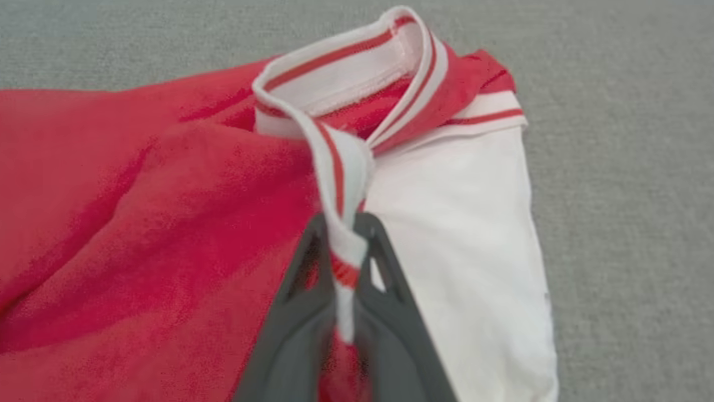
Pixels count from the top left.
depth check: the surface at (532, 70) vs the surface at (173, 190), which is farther the surface at (532, 70)
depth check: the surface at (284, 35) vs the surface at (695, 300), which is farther the surface at (284, 35)
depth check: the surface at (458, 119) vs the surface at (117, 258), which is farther the surface at (458, 119)
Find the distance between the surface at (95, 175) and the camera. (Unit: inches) about 5.7 in
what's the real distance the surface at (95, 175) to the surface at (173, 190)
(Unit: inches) about 1.0 in
